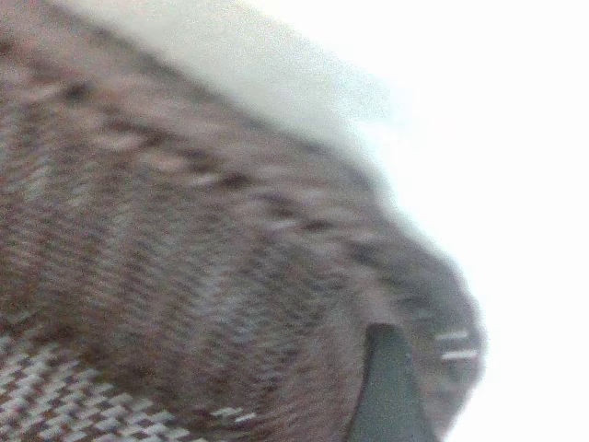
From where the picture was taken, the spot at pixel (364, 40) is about 21 centimeters away.
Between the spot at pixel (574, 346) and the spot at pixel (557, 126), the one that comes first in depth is the spot at pixel (557, 126).
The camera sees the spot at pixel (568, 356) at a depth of 24 centimeters.
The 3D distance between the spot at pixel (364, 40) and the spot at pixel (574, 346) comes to 15 centimeters.
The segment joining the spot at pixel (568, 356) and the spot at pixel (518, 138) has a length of 10 centimeters.
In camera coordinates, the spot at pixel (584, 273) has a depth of 23 centimeters.
